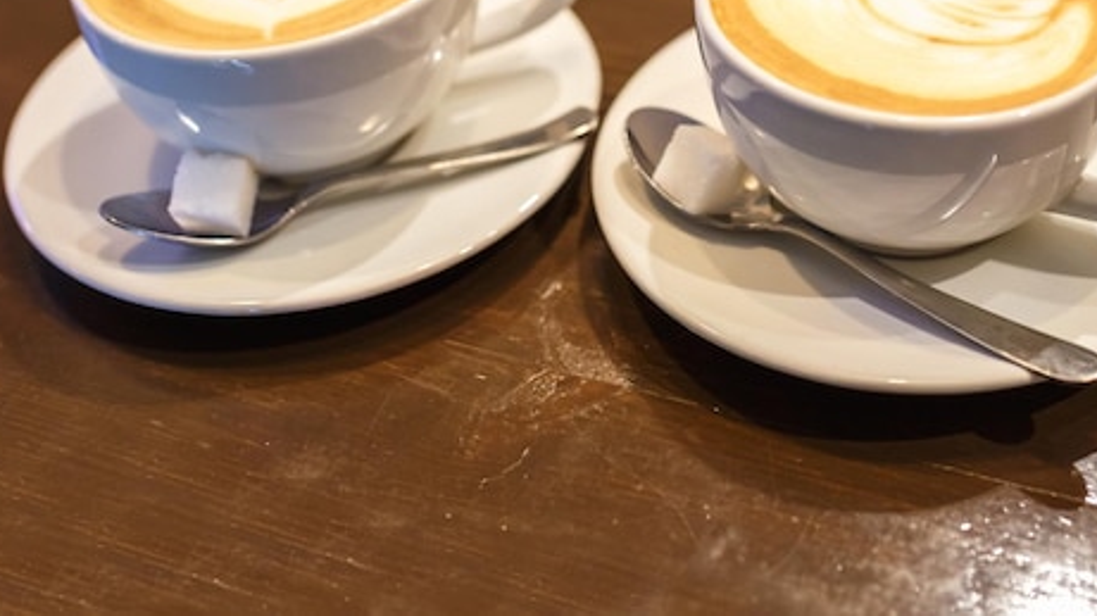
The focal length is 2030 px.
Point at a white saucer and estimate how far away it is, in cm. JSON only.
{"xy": [864, 322], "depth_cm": 46.9}
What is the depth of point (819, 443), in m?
0.459
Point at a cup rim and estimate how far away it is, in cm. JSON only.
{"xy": [910, 117], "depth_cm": 44.2}
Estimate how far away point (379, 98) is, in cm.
50.6
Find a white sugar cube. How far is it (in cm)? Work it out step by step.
Location: (212, 193)
Edges: (172, 196), (255, 189)
Apparent span = √((255 − 172)² + (196 − 189)²) = 83 px
Physical span ≈ 2.1 cm
Depth = focal length × physical span / apparent span = 2030 × 2.1 / 83 = 51.4 cm
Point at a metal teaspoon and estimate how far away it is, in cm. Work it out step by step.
Location: (343, 184)
Edges: (110, 222), (596, 127)
Apparent span = √((596 − 110)² + (222 − 127)²) = 495 px
Physical span ≈ 12.6 cm
Depth = focal length × physical span / apparent span = 2030 × 12.6 / 495 = 51.7 cm
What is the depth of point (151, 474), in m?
0.462
